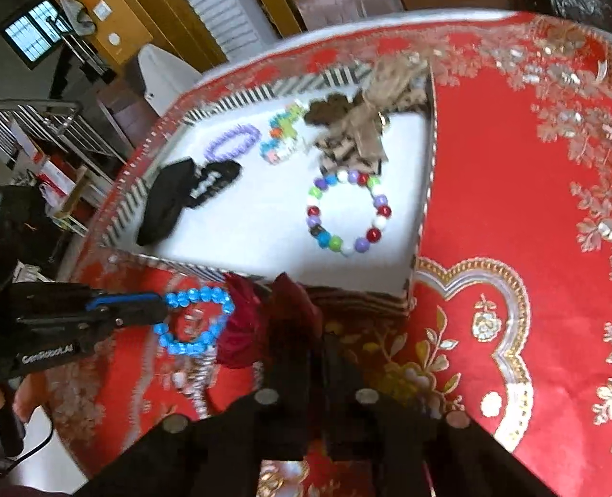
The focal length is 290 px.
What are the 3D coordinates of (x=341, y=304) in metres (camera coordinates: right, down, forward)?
(0.019, 0.031, 0.157)

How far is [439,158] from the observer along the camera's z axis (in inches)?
7.83

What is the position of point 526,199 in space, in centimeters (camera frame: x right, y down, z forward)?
(14.6, -3.5, 15.3)

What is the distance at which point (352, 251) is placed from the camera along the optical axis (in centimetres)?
18.3

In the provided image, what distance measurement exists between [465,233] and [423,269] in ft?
0.12

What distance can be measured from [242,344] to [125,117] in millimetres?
1251

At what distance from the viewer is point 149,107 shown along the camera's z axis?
3.024 ft

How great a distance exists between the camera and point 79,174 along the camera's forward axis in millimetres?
1976

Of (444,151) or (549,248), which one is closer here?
(549,248)

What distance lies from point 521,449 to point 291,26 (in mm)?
1240

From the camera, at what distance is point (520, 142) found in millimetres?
175

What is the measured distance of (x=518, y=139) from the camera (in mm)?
177

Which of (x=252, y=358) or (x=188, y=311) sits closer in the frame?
(x=252, y=358)

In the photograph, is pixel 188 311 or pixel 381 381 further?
pixel 188 311

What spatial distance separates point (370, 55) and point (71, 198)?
2673mm

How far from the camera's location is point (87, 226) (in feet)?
8.40

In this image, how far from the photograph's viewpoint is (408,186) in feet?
0.64

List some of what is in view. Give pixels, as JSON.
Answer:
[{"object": "red floral tablecloth", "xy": [561, 223]}]
